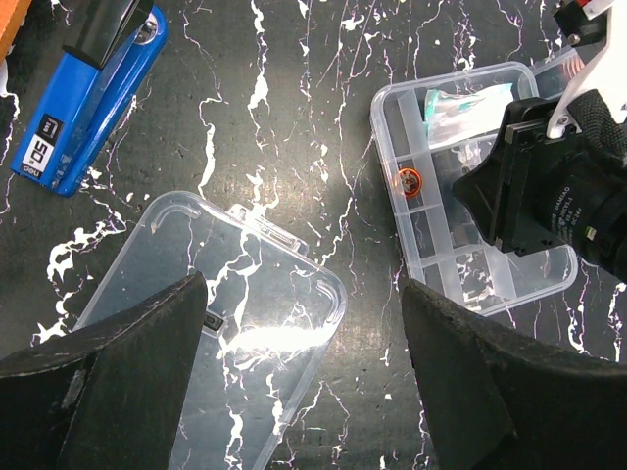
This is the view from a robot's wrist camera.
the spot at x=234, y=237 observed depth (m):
0.299
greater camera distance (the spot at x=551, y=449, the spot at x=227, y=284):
spot at x=227, y=284
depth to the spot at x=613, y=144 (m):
0.191
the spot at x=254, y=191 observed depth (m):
0.303
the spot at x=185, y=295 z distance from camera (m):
0.126
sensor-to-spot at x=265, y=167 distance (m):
0.305
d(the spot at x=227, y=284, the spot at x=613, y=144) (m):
0.255
